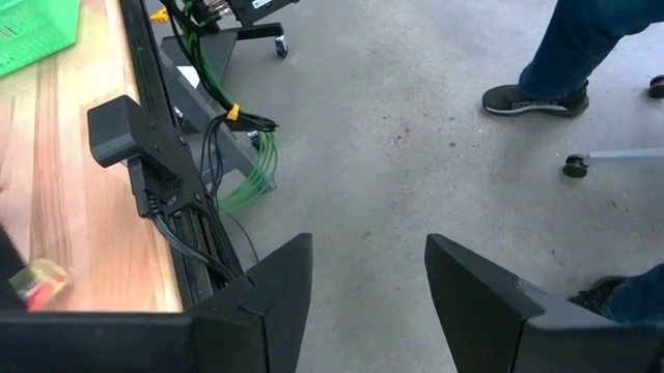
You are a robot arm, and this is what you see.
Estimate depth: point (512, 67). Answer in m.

roughly 1.299 metres

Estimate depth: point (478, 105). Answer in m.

roughly 1.250 metres

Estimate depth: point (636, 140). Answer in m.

roughly 1.072 metres

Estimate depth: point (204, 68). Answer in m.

roughly 0.669 metres

